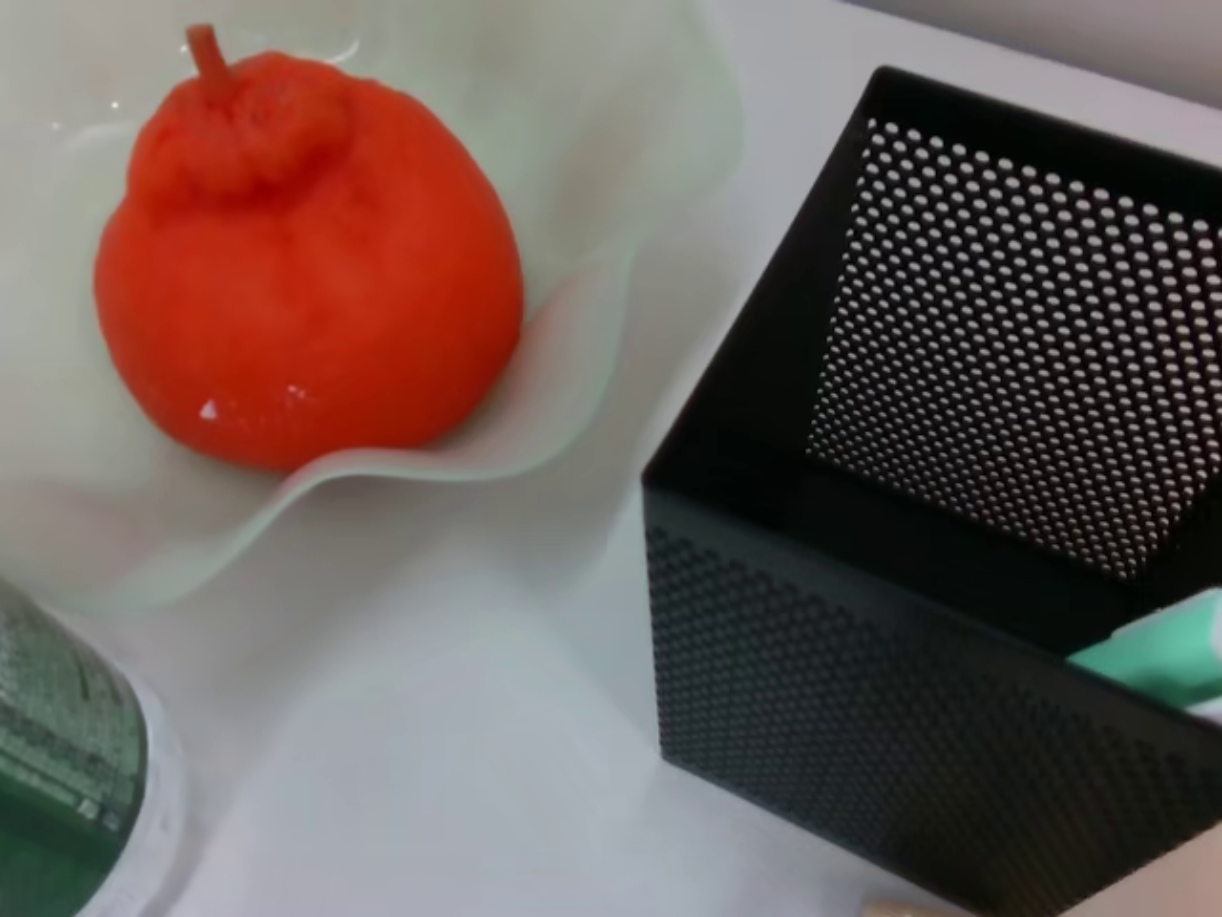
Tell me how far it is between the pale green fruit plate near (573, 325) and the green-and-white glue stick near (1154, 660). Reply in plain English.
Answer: Roughly 130mm in a straight line.
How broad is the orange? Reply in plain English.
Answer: About 80mm.
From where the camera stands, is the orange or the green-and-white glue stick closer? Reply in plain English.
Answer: That would be the green-and-white glue stick.
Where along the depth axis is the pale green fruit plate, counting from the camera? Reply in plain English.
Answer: Roughly 221mm from the viewpoint.
